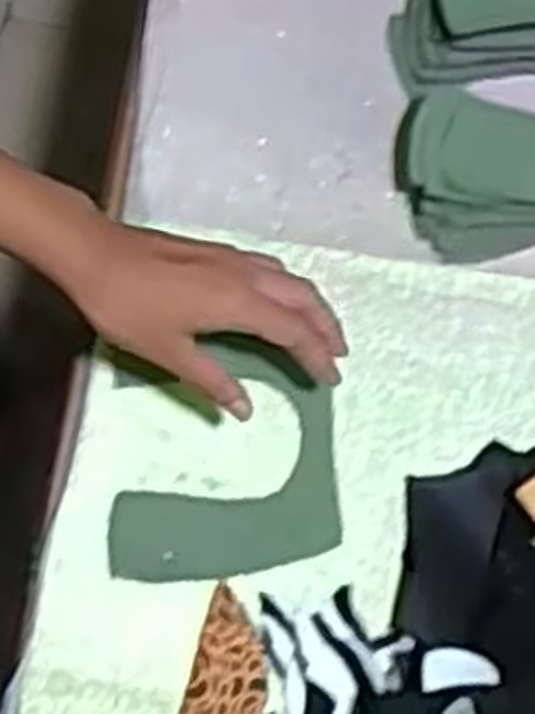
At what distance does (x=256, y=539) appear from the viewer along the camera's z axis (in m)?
0.69

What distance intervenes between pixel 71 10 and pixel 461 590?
106.7 cm

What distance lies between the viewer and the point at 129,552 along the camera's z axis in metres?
0.68

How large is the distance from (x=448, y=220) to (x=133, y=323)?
21.4cm

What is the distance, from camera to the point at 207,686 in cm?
67.3

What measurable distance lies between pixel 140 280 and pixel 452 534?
0.23 meters

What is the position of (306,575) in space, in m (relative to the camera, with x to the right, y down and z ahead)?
(0.020, 0.114, 0.686)

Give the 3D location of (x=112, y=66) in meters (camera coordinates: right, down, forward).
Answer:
(-0.187, -0.351, 1.488)

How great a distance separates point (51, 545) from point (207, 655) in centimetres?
10.0

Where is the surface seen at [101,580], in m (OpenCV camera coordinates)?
(-0.088, 0.117, 0.675)

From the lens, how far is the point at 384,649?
0.68 metres

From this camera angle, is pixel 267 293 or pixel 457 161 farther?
pixel 457 161

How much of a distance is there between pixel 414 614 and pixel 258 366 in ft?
0.51

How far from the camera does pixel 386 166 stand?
733 millimetres

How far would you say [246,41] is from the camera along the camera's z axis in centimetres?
73.8

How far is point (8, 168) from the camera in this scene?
1.775 ft

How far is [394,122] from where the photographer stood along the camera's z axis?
736 mm

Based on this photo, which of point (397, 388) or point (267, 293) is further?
point (397, 388)

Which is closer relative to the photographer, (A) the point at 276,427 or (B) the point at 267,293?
(B) the point at 267,293

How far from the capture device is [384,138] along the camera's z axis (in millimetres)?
735

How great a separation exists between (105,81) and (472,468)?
3.086 feet
